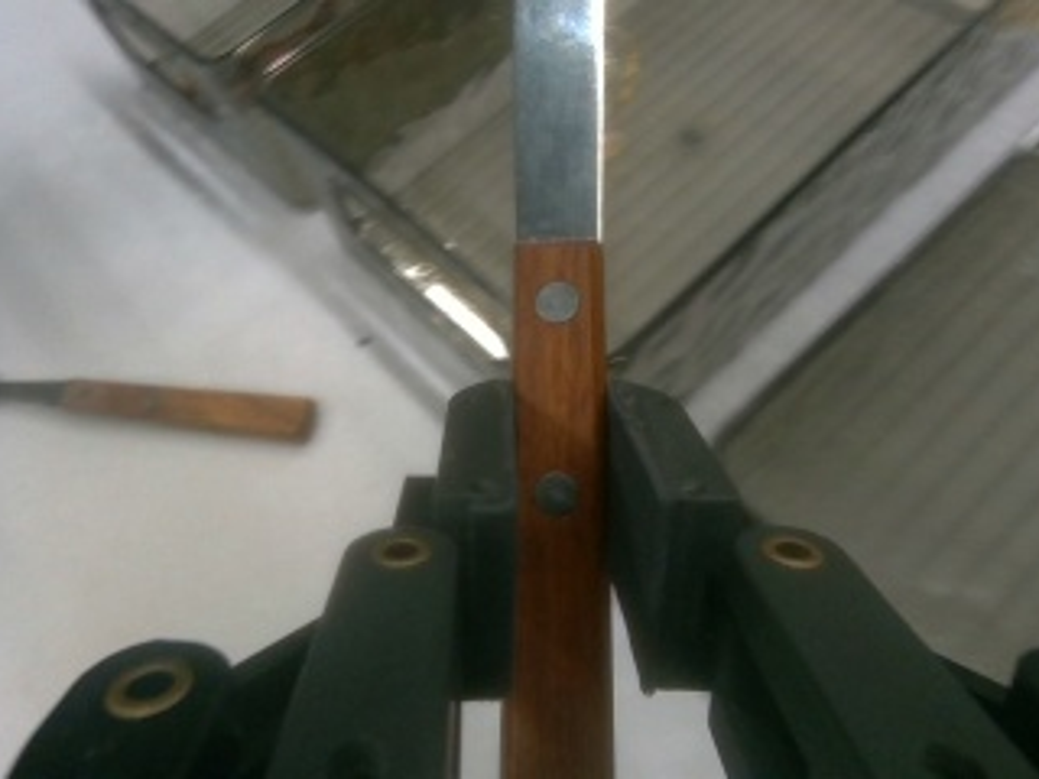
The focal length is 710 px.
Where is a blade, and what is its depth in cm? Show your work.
Pixel: (556, 111)
Edge pixels: (517, 120), (602, 120)
Span in the image = 602 − 517 = 85 px
Physical span ≈ 1.1 cm
Distance from the camera = focal length × physical span / span in the image = 710 × 1.1 / 85 = 9.2 cm
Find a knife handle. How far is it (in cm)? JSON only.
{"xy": [556, 404], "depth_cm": 8.5}
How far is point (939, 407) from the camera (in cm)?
21.6
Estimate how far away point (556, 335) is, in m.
0.08
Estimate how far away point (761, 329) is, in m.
0.24
